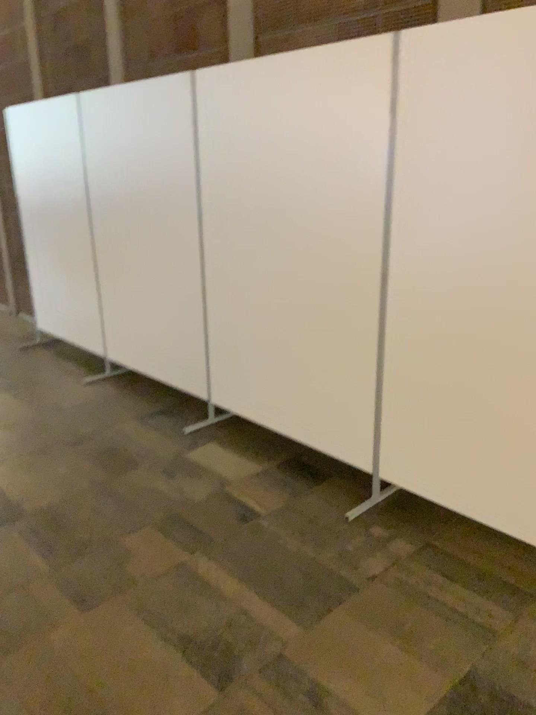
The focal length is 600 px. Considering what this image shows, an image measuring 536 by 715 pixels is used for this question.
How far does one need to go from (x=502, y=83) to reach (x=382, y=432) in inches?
55.7

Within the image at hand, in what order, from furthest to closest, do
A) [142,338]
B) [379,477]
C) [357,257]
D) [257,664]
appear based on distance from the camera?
1. [142,338]
2. [379,477]
3. [357,257]
4. [257,664]

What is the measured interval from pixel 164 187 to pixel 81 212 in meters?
1.10

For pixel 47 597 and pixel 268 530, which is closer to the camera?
pixel 47 597

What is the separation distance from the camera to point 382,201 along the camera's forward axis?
234 cm

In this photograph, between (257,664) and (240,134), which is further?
(240,134)

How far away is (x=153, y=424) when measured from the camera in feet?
11.8

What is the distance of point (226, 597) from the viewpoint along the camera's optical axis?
2174 millimetres

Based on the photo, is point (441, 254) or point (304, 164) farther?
point (304, 164)

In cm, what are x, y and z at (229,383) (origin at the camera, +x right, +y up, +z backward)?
(-23, -15, -337)

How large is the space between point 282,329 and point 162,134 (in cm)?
132

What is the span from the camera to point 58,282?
470 centimetres

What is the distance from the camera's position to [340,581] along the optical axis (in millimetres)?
2256

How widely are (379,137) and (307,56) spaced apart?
502mm

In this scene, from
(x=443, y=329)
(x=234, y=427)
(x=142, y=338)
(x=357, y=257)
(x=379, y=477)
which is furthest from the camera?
(x=142, y=338)

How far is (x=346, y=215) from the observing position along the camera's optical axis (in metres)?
2.49

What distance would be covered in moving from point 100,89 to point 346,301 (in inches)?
88.2

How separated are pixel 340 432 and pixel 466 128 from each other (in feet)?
4.64

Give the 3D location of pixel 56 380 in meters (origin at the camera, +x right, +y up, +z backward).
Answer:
(-1.56, -0.18, -4.38)

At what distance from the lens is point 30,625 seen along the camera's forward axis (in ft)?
6.76

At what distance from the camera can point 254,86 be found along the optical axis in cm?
271

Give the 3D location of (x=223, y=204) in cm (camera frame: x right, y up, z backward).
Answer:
(-23, 78, -306)

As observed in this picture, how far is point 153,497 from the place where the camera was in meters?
2.83
